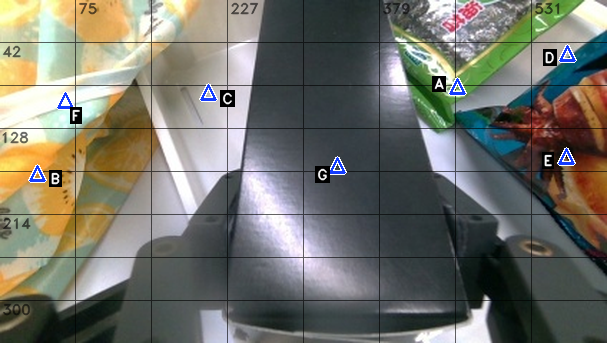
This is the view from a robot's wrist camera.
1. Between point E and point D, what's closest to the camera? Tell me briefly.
Going with point E.
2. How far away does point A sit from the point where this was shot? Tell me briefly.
Roughly 15.7 centimetres.
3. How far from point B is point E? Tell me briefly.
It comes to 17.6 centimetres.
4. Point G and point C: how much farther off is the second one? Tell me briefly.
Point C is farther by 11.0 centimetres.
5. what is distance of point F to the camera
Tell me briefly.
It's roughly 9.8 centimetres from the lens.
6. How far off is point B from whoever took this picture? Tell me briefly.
9.9 centimetres or so.
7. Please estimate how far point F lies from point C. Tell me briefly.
Straight line: 9.5 centimetres.
